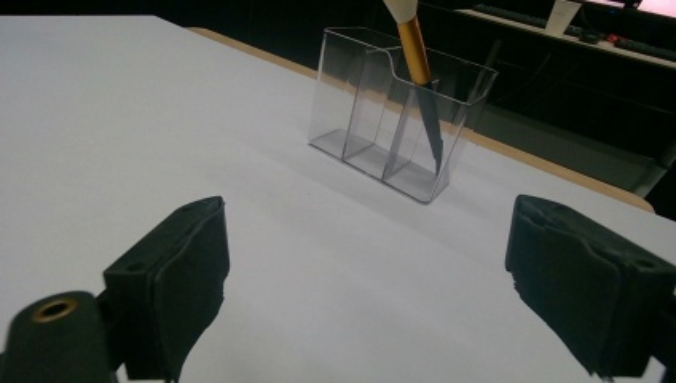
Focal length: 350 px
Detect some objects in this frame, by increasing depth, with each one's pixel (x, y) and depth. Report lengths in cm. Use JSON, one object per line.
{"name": "makeup brush", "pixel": [431, 122], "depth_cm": 24.5}
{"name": "clear plastic organizer", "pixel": [369, 114], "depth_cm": 27.3}

